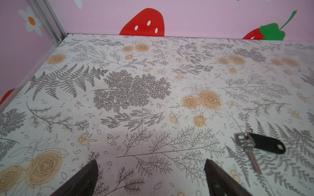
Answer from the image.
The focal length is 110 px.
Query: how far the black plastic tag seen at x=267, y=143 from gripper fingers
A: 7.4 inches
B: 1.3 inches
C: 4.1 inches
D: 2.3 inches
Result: A: 7.4 inches
